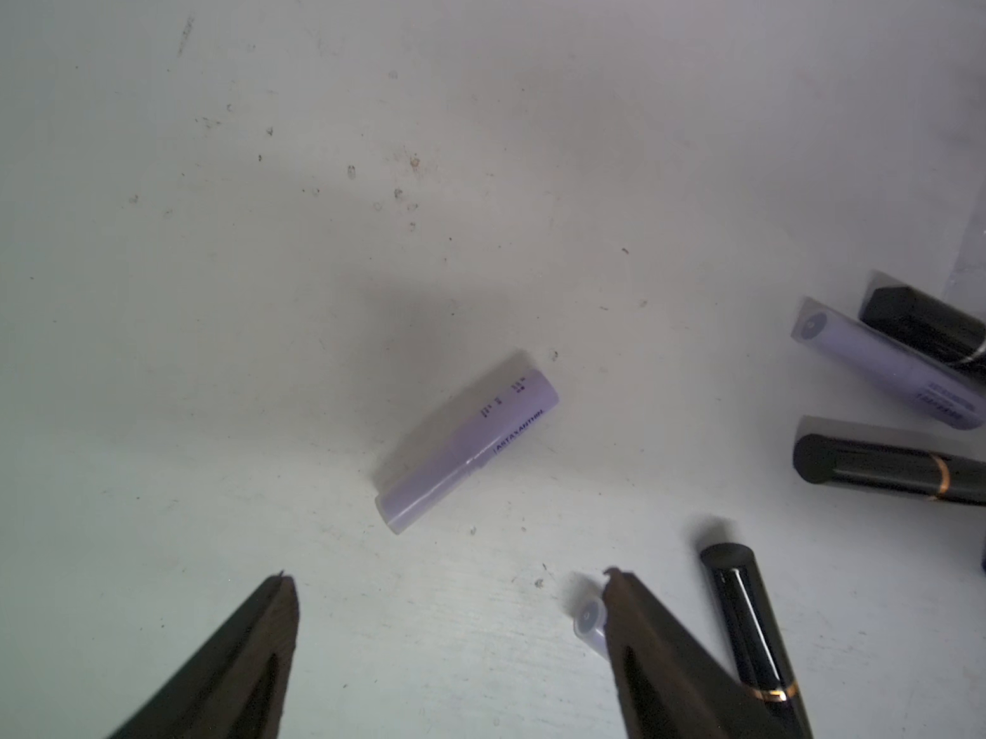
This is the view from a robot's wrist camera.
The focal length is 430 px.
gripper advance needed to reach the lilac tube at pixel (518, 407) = 3.0 inches
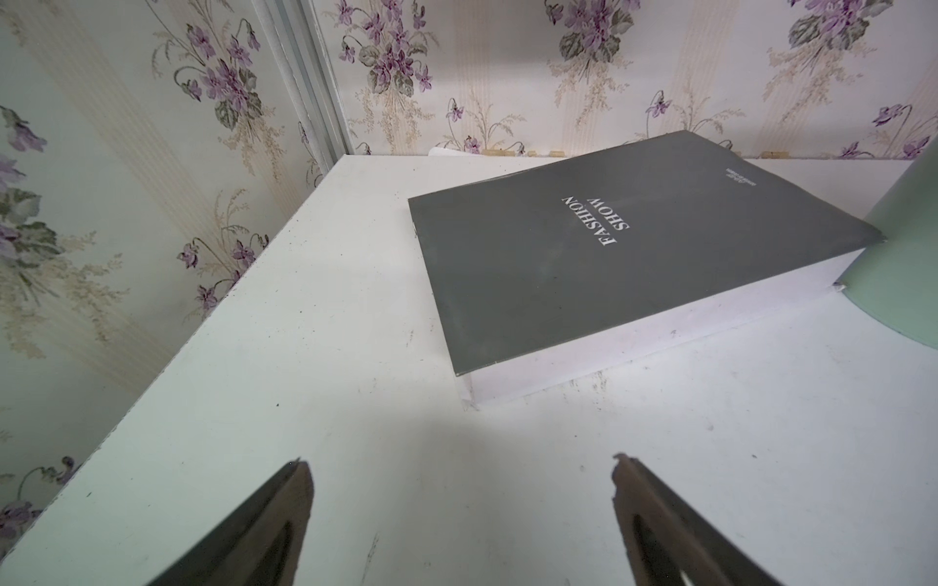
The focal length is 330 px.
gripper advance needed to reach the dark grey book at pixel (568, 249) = 5.6 inches
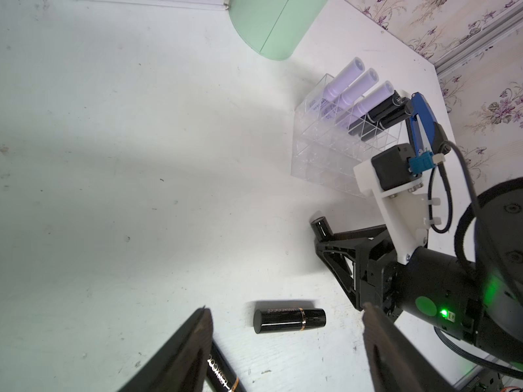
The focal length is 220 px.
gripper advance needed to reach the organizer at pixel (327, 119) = 9.3 inches
